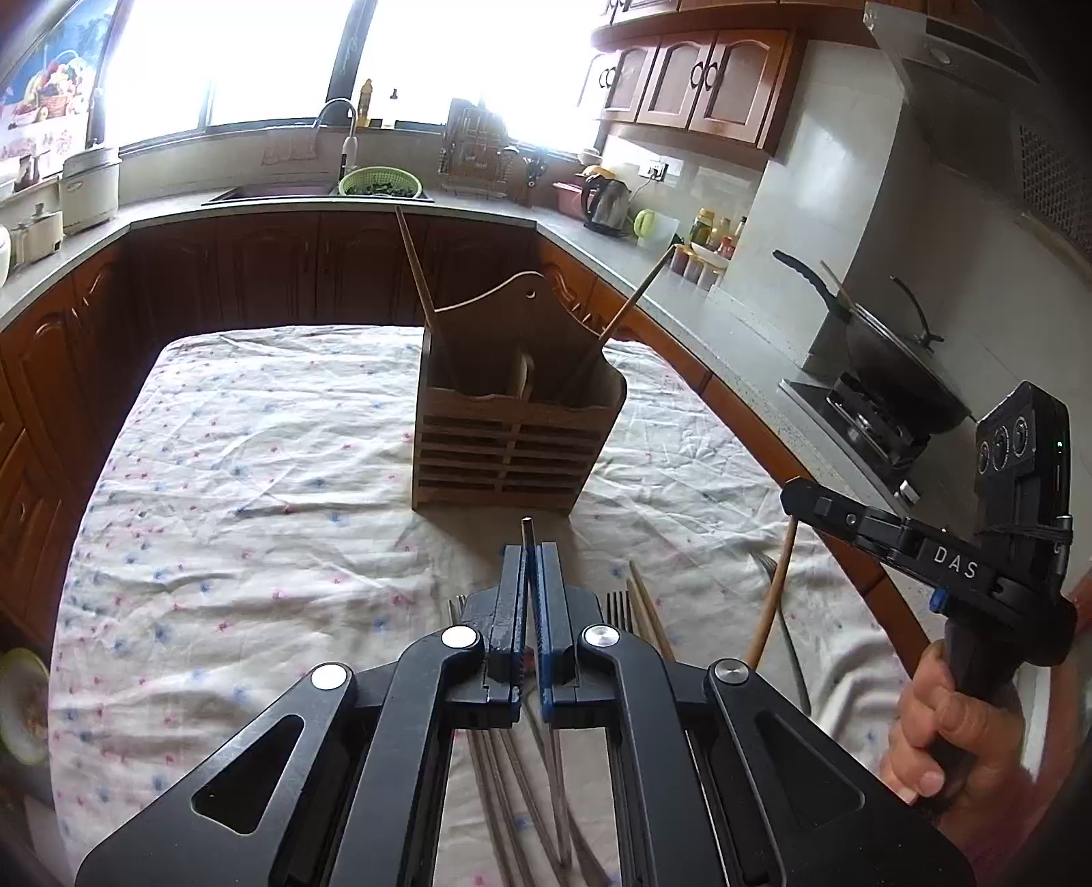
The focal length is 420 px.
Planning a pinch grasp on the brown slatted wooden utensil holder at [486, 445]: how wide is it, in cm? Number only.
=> 15
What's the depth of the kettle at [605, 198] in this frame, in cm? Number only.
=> 135
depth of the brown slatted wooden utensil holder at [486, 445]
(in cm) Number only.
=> 31
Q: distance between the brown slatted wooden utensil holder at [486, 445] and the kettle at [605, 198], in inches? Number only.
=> 56
